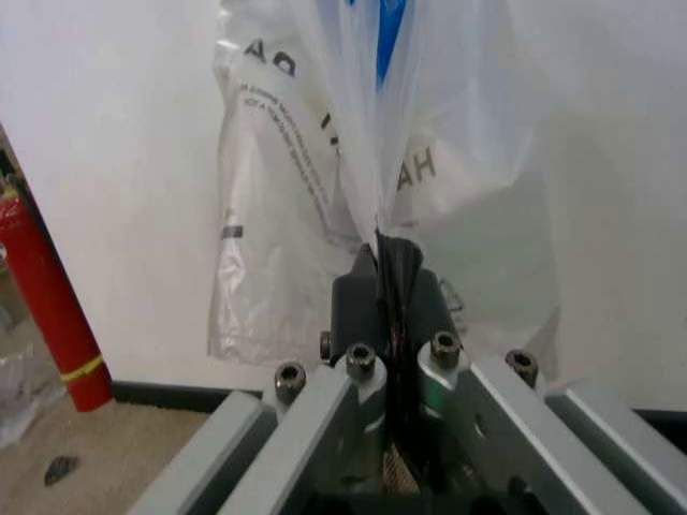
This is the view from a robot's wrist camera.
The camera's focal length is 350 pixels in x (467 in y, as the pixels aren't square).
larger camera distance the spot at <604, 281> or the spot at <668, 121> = spot at <604, 281>
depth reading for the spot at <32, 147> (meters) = 0.69
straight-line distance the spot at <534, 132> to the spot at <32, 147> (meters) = 0.90
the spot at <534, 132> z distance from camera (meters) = 0.40
